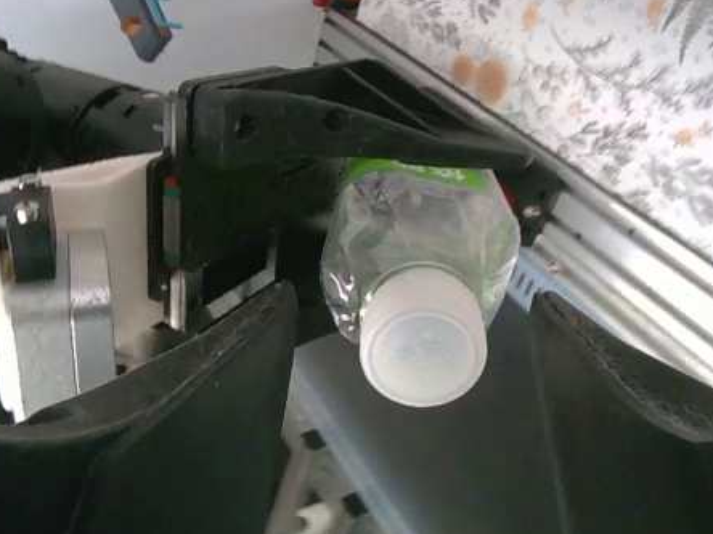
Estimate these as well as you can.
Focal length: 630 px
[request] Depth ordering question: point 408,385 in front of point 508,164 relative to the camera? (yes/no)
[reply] Yes.
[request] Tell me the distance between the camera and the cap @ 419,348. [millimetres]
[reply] 155 mm.
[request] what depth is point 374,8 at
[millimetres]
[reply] 687 mm.
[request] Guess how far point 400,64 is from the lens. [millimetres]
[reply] 660 mm.
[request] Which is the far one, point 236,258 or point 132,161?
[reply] Point 236,258.
